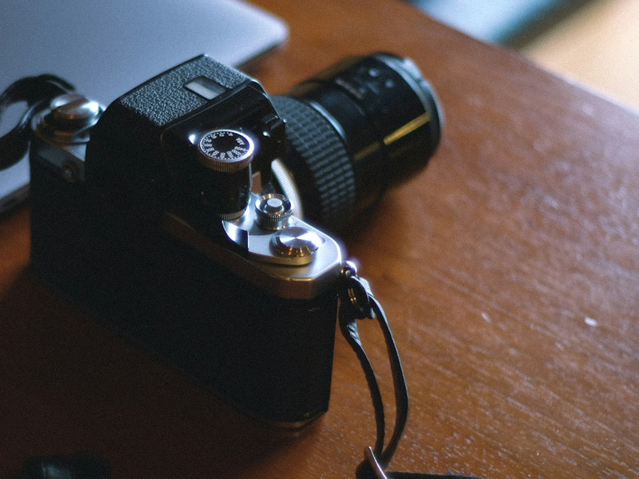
I want to know how far the ribbed focusing grip at <318, 163> is from the camera. In metres, please.
=> 0.656
I want to know how far point <215, 156> is from the camera. In metres, please.
=> 0.556
I want to know how far point <282, 303> is from the camera. In metres, please.
=> 0.557
I want to know how far point <161, 218> is from the camera. In metres, please.
=> 0.581
I want to know how far point <618, 212> is from the camera. In metres, please.
=> 0.721
If I drew a straight line from point <215, 156> to the ribbed focusing grip at <318, 163>, how long would it be? In metres, please.
=> 0.113
How far is point <161, 218> away from point <282, 303>? In metres, please.
=> 0.061
